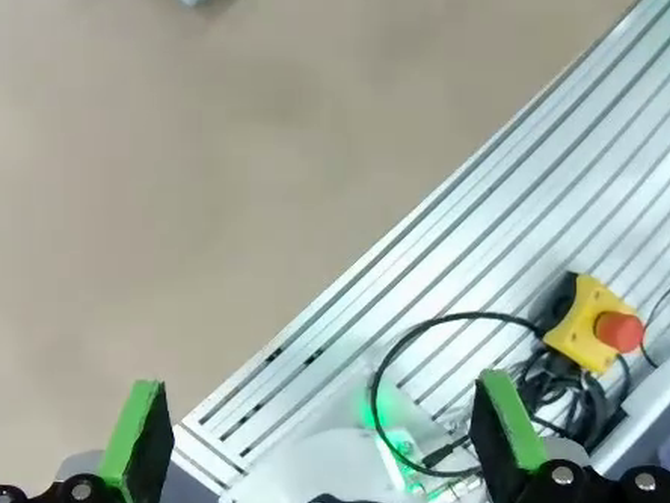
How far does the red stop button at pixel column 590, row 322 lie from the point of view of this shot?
roughly 0.503 m

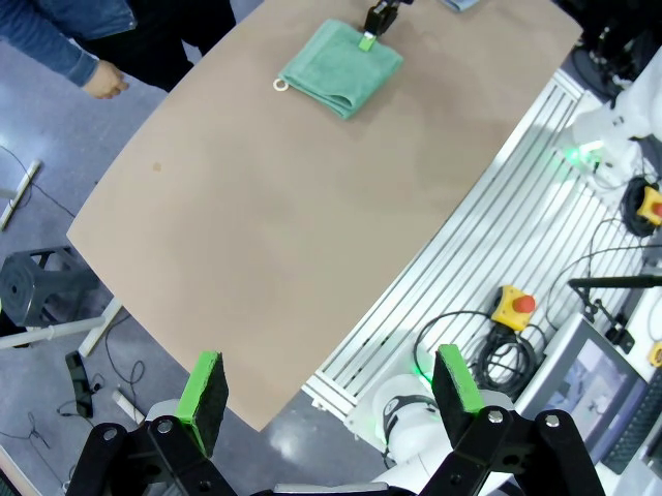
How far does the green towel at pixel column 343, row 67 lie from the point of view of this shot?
roughly 0.661 m

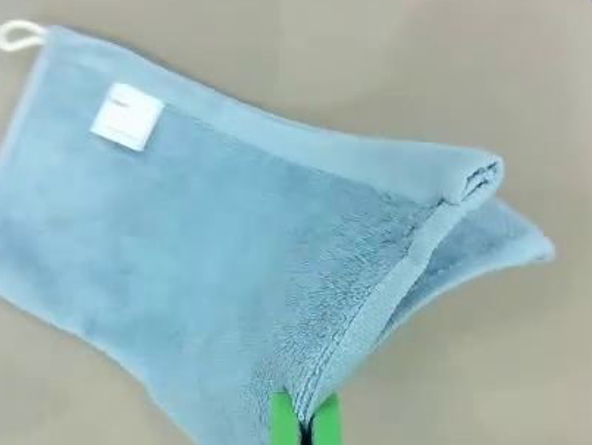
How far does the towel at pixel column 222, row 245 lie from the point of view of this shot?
roughly 0.325 m

